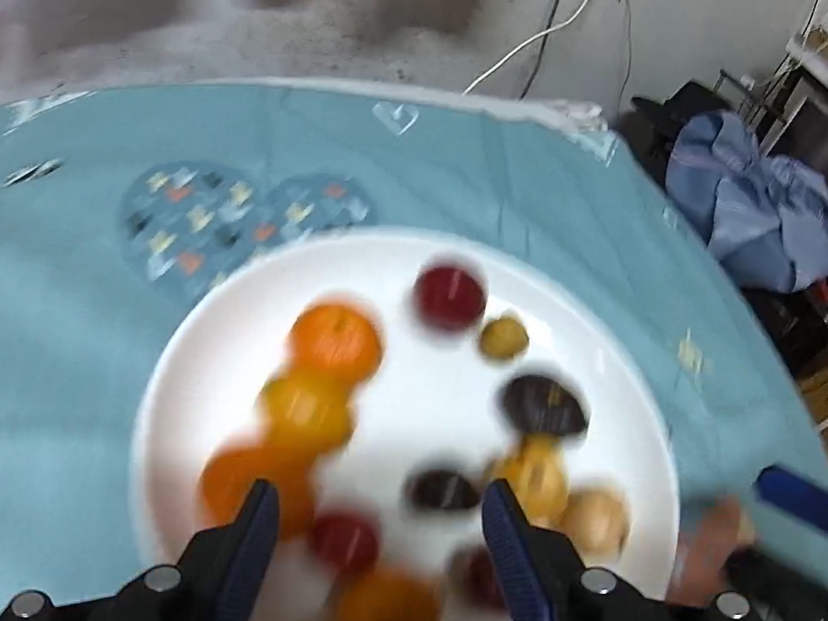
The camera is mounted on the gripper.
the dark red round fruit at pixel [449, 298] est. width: 38 mm
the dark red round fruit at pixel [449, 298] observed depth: 243 mm
